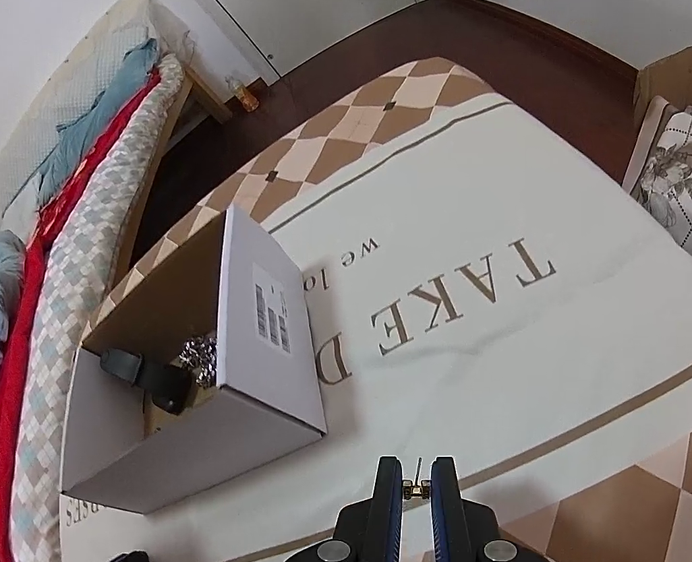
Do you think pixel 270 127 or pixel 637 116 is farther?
pixel 270 127

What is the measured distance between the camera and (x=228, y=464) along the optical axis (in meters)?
0.200

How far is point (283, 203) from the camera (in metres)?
0.338

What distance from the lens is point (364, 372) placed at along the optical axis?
0.207 metres

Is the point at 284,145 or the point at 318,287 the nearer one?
the point at 318,287

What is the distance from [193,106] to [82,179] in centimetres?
120.9

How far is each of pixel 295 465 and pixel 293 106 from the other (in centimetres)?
168.5

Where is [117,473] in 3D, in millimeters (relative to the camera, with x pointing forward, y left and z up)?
(188, 132, -97)

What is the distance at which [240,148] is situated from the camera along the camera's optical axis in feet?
5.531

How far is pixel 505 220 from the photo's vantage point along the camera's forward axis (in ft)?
0.698

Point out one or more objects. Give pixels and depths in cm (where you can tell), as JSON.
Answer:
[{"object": "box", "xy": [264, 391], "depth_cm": 16.9}, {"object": "cardboard carton", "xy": [688, 74], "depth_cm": 39.4}, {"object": "small gold earring", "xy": [417, 486]}]

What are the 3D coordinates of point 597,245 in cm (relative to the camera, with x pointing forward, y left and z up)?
(17.7, -12.1, 2.2)

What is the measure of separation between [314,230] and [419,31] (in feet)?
5.419

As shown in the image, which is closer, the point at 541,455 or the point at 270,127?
the point at 541,455

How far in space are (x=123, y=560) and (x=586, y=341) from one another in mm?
308

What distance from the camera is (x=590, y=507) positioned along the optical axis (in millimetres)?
119

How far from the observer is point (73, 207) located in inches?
34.74

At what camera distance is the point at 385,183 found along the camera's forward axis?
282 millimetres
